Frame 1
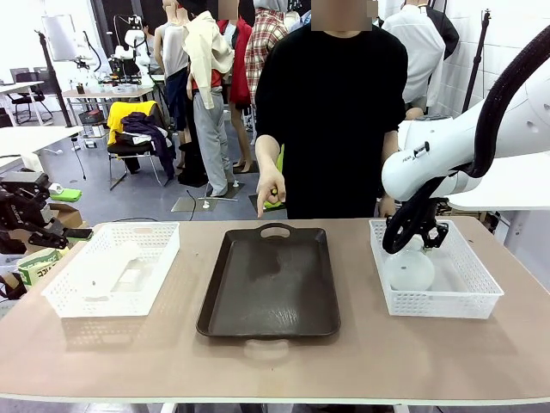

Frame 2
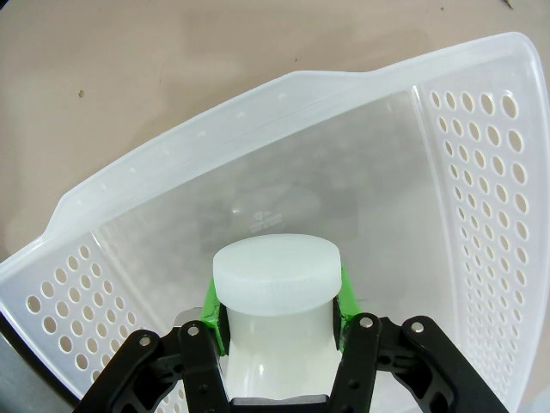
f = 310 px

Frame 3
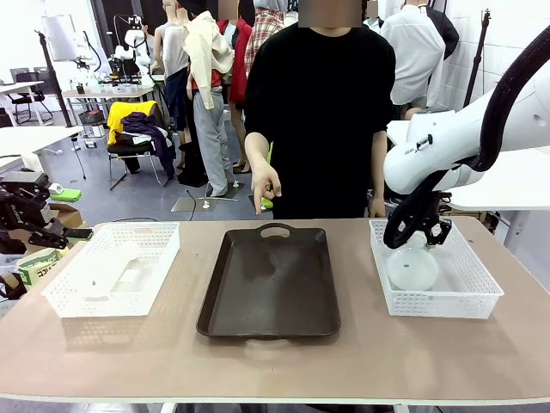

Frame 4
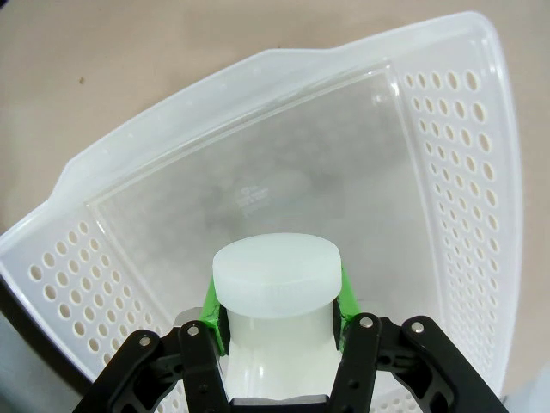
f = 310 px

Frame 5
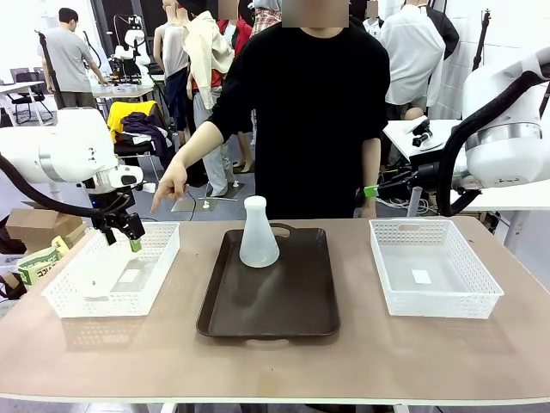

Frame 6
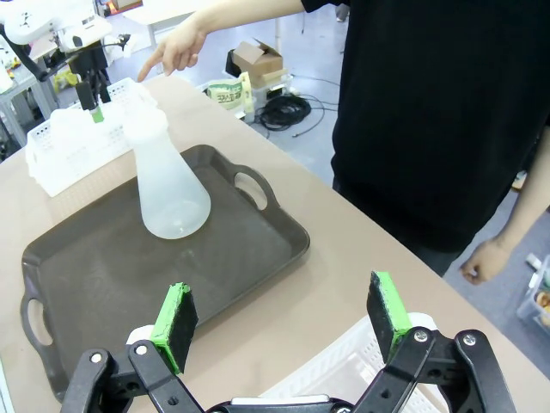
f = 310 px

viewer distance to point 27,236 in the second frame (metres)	0.16
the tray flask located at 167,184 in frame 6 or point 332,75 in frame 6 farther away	point 332,75 in frame 6
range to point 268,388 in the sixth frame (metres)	0.30
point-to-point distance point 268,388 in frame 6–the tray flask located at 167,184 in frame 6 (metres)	0.27
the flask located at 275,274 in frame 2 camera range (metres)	0.11
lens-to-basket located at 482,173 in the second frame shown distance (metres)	0.11
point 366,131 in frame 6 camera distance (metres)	0.47
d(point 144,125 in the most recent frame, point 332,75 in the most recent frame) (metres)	2.64
